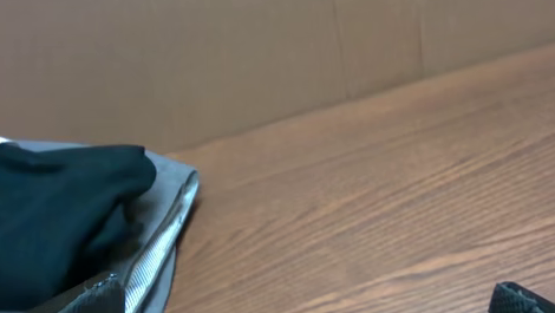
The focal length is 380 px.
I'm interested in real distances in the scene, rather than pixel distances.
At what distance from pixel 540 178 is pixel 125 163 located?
0.398m

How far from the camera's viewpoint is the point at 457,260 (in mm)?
298

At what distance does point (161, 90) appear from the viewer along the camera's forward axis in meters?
0.583

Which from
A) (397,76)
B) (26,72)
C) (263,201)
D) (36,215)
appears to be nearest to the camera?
(36,215)

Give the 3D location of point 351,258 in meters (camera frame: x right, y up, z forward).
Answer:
(0.065, -0.089, 0.330)

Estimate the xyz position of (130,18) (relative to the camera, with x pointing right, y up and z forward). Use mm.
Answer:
(-197, 186, 535)

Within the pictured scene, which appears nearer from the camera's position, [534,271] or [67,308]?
[67,308]

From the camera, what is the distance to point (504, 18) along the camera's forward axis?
646 mm

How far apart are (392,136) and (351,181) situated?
11.0cm

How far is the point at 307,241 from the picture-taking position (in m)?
0.363

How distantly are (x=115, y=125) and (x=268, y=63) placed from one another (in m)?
0.248

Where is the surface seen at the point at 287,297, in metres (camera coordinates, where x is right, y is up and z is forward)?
(0.009, -0.114, 0.311)

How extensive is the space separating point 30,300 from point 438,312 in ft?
0.893

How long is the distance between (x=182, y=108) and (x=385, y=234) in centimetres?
38.1

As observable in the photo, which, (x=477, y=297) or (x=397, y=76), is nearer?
(x=477, y=297)

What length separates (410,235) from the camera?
0.336 metres

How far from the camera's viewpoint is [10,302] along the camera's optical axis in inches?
10.14

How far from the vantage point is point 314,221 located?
385 mm

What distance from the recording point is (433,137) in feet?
1.542

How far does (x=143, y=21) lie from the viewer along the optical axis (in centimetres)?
54.0

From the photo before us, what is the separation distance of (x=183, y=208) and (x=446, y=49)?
1.697 ft

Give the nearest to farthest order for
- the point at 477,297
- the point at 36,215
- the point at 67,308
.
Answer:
the point at 67,308 < the point at 477,297 < the point at 36,215

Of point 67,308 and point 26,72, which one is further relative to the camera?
point 26,72
